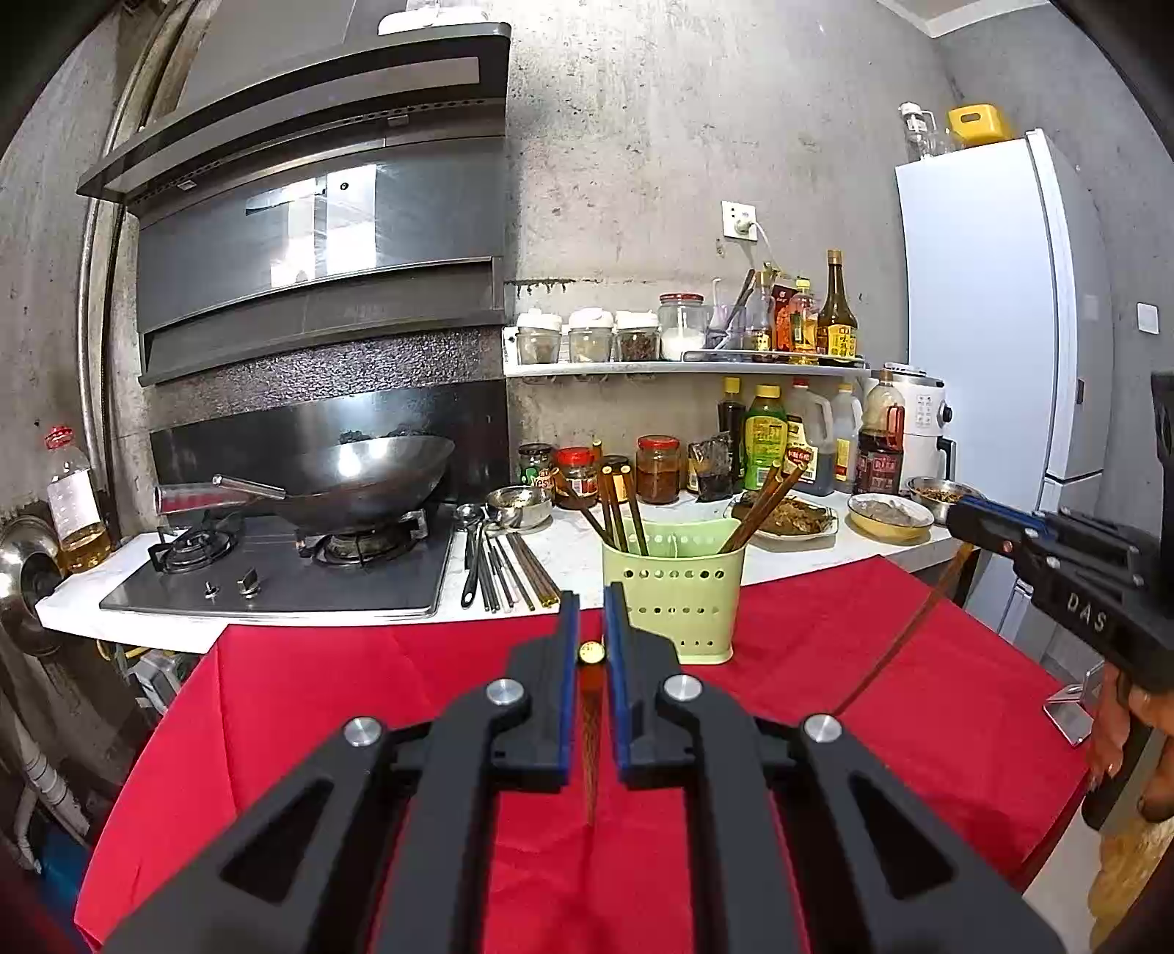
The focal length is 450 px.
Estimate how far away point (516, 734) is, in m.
0.071
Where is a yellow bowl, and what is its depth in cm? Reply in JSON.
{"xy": [886, 531], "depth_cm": 67.4}
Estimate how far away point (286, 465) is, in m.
0.709
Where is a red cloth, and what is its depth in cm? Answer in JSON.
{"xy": [792, 660], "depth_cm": 42.9}
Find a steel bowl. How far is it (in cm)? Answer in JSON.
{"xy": [515, 508], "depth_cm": 79.4}
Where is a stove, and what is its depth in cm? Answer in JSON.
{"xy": [234, 564], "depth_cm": 62.5}
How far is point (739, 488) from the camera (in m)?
0.982
